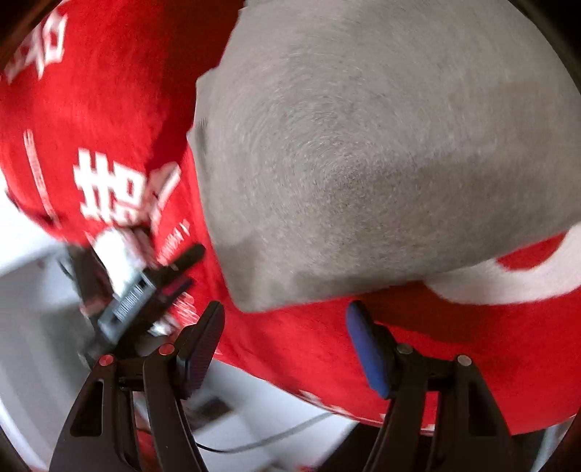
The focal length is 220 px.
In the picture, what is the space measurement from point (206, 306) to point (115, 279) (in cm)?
52.3

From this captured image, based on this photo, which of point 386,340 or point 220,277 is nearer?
point 386,340

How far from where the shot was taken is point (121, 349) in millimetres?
137

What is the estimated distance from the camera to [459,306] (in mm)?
93

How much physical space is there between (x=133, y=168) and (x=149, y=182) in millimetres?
70

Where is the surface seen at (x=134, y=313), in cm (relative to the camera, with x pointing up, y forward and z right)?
(-5.5, 14.7, -12.4)

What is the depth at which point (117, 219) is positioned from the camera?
1.958ft

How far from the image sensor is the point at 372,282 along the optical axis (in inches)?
4.62

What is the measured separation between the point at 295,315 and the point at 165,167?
0.42 m

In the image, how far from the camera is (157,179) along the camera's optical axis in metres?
0.45

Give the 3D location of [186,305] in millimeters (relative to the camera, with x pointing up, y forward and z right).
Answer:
(-145, 500, -245)

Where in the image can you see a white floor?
(36, 327)

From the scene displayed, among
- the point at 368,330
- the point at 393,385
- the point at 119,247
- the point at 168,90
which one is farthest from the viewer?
the point at 119,247

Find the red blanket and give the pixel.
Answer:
[309, 349]

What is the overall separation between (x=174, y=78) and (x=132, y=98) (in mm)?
68

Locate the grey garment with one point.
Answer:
[381,145]

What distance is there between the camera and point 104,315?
0.13 meters

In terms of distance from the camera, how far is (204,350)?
8.6 centimetres

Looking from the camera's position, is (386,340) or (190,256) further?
(190,256)

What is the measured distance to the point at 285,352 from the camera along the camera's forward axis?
21.3cm
